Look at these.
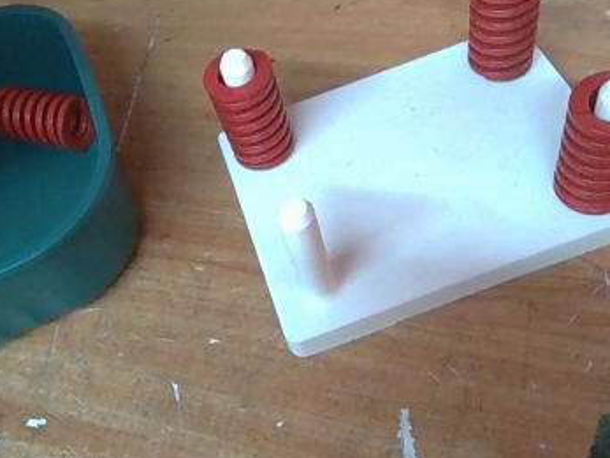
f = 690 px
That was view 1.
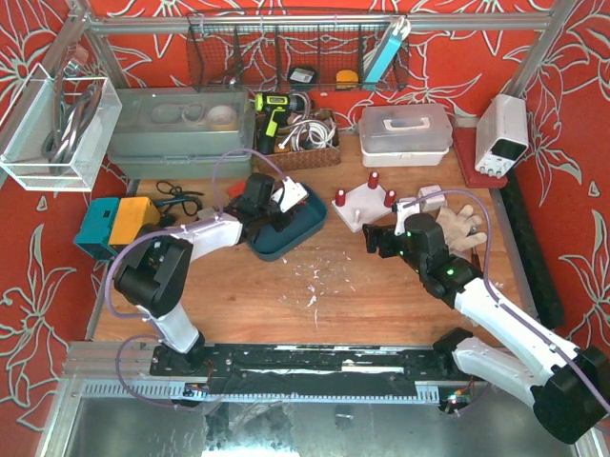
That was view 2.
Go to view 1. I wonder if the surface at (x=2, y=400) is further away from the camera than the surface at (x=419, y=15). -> no
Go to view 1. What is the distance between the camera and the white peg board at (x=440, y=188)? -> 299mm
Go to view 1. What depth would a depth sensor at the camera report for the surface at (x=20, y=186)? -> 354mm
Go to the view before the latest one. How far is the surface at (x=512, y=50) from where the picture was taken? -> 306mm
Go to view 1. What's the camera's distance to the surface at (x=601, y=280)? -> 281mm
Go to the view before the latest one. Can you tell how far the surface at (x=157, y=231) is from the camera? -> 329mm
